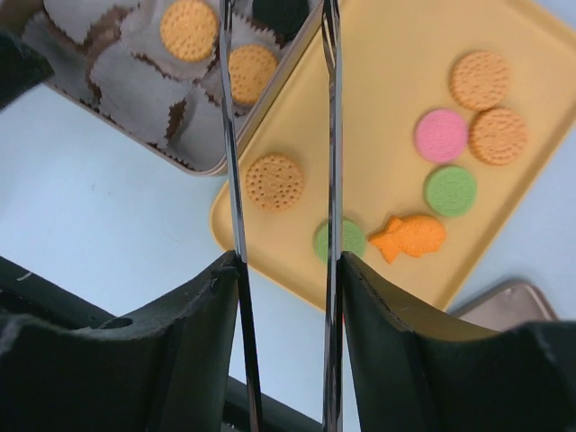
Estimate the distance from the fingertips to the green cookie at [353, 236]. Roughly is fine. Tell me briefly. roughly 16 centimeters
how much further does the gripper need to advance to be level with the black cookie at [284, 17]
Roughly is fine. Tell me briefly. 22 centimeters forward.
I need to know whether the fish-shaped orange cookie at [418, 234] is less than 8.5 centimeters from the hand's fingertips. (Y/N) N
fingertips—the yellow tray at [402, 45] distance? Roughly is fine. Tell me briefly. It's 24 centimeters.
